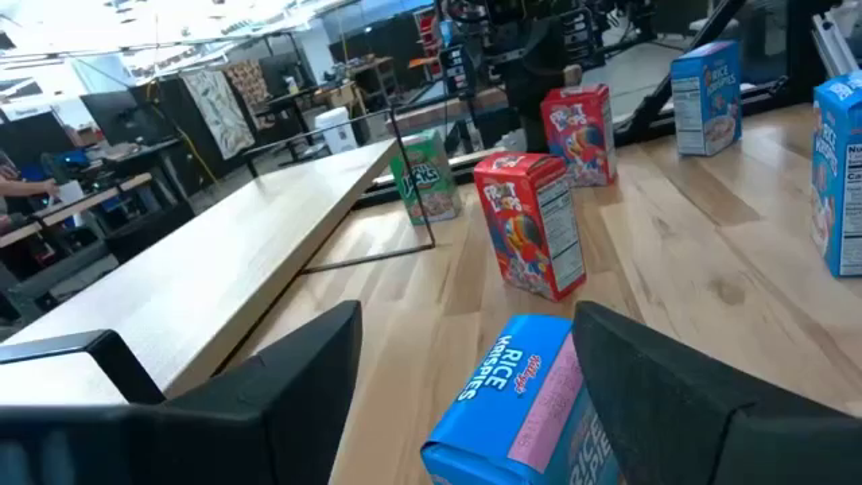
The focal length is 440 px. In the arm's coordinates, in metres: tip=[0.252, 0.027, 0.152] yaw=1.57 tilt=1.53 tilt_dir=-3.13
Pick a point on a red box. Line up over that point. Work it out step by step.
Red box: pixel (521, 179)
Spot straight below the gripper: (515, 442)
Offset right in the image ≈ 0.048 m
Offset up in the image ≈ 0.242 m
Image right, in the arm's axes = (cos(yaw), sin(yaw)) = (cos(1.57), sin(1.57)) = (0.001, 1.000)
Image up, in the arm's axes = (-sin(yaw), cos(yaw)) = (-1.000, 0.001)
Move = offset right · image right + offset up · image up = 0.048 · (0.001, 1.000) + 0.242 · (-1.000, 0.001) = (-0.242, 0.048) m
Goal = tip + move = (0.252, 0.027) + (-0.242, 0.048) = (0.010, 0.075) m
Length of the move = √((-0.242)² + 0.048²) = 0.247 m
Lined up before moving (within 0.02 m)? 0.247 ≥ 0.02, so no
